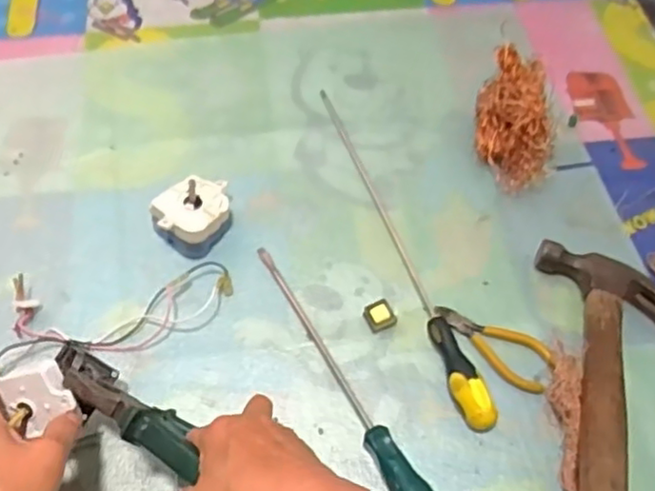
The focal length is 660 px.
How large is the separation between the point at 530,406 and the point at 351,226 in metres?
0.221

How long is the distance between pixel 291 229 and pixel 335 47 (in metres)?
0.247

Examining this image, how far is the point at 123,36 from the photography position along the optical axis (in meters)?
0.749

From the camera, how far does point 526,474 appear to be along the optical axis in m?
0.502

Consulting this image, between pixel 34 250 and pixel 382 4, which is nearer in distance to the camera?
pixel 34 250

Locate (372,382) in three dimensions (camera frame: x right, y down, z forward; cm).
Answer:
(3.7, 11.2, 53.8)

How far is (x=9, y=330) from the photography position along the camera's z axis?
55.2 cm

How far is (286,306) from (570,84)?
0.405 meters

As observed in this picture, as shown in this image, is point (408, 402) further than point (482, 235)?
No

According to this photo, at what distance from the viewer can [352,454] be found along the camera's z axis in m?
0.509

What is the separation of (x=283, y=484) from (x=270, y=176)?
14.61 inches

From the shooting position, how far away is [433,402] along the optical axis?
1.753 feet

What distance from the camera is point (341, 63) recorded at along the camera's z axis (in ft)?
2.392

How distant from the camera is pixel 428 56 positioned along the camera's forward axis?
73.8 cm

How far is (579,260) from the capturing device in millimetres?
576

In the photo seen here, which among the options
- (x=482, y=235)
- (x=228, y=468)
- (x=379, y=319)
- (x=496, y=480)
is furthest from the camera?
(x=482, y=235)

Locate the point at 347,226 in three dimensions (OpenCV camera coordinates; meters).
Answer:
(0.018, -0.017, 0.617)

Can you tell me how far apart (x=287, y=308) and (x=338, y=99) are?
0.254 meters

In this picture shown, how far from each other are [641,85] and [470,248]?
0.997 feet

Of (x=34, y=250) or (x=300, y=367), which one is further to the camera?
(x=34, y=250)

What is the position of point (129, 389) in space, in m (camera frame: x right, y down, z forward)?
(-0.162, 0.118, 0.535)

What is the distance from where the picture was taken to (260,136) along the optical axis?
2.216 ft

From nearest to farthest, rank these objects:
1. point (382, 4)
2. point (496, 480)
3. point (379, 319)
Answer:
point (496, 480) < point (379, 319) < point (382, 4)
